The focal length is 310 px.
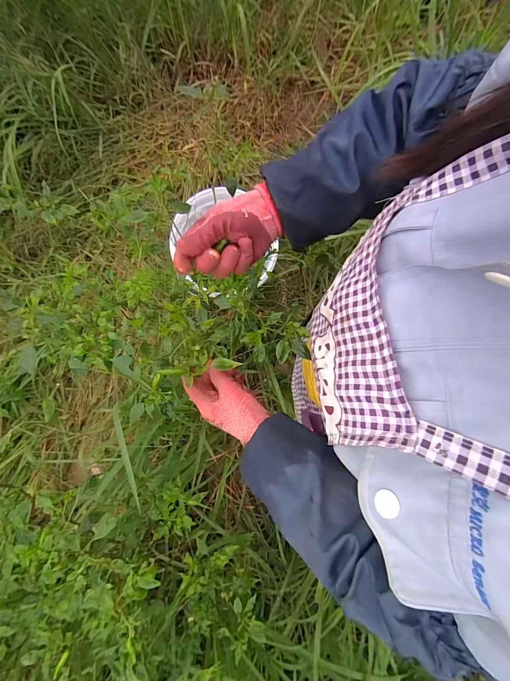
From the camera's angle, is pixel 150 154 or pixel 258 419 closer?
pixel 258 419

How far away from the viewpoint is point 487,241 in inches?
6.65

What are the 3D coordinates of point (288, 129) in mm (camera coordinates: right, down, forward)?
(136, -845, 1233)

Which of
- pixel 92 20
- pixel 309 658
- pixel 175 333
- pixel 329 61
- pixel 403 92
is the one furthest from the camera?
pixel 329 61

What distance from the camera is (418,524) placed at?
0.160 metres

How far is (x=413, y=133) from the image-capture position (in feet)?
0.937

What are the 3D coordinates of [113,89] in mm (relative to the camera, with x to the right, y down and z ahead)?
(-533, -946, 1160)

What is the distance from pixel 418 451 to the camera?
0.572 ft

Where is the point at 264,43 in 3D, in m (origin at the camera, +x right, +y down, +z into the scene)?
(0.038, -1.135, 1.175)

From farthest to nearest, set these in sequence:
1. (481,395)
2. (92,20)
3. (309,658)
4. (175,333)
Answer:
(92,20)
(309,658)
(175,333)
(481,395)

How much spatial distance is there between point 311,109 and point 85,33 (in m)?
0.847

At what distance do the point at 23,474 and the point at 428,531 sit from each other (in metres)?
1.402

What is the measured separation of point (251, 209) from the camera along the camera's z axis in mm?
331

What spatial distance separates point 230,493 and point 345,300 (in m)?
1.045

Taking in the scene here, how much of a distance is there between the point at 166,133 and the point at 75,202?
0.439 meters

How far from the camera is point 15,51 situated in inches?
35.86

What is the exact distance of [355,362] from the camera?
0.227 meters

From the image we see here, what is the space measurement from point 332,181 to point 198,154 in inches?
39.22

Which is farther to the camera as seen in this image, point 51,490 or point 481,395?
point 51,490

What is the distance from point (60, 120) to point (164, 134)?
35.2 cm

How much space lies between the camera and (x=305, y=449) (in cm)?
34.4

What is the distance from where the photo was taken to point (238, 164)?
1132 mm

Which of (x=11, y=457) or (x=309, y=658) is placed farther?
(x=11, y=457)
